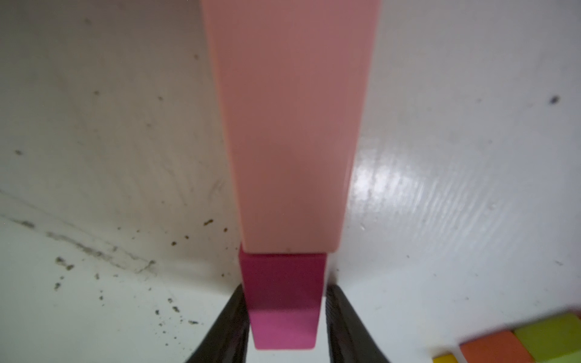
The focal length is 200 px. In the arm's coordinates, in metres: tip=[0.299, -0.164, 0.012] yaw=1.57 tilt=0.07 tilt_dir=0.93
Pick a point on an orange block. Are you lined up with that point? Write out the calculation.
Orange block: at (499, 348)
Going straight down, the gripper lands at: (289, 295)
Gap right in the picture ~ 0.121 m
Gap up in the picture ~ -0.046 m
Picture right, in the arm's axes = (cos(yaw), sin(yaw)) = (cos(1.57), sin(1.57)) = (0.001, 1.000)
Picture up, in the arm's axes = (-sin(yaw), cos(yaw)) = (-1.000, 0.001)
Move = gap right * picture right + gap up * picture up = 0.121 * (0.001, 1.000) + (-0.046) * (-1.000, 0.001) = (0.046, 0.121) m
New position = tip + move = (0.299, -0.164) + (0.046, 0.121) = (0.345, -0.043) m
Length of the move = sqrt(0.046**2 + 0.121**2) = 0.129 m
Lined up (within 0.02 m)? 0.129 >= 0.02, so no
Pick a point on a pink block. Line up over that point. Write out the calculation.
Pink block: at (283, 280)
Going straight down, the gripper lands at: (289, 295)
Gap right in the picture ~ -0.003 m
Gap up in the picture ~ 0.029 m
Picture right, in the arm's axes = (cos(yaw), sin(yaw)) = (cos(1.57), sin(1.57)) = (0.001, 1.000)
Picture up, in the arm's axes = (-sin(yaw), cos(yaw)) = (-1.000, 0.001)
Move = gap right * picture right + gap up * picture up = -0.003 * (0.001, 1.000) + 0.029 * (-1.000, 0.001) = (-0.029, -0.003) m
New position = tip + move = (0.299, -0.164) + (-0.029, -0.003) = (0.270, -0.167) m
Length of the move = sqrt((-0.029)**2 + (-0.003)**2) = 0.029 m
Lined up before the move (within 0.02 m)? 0.029 >= 0.02, so no
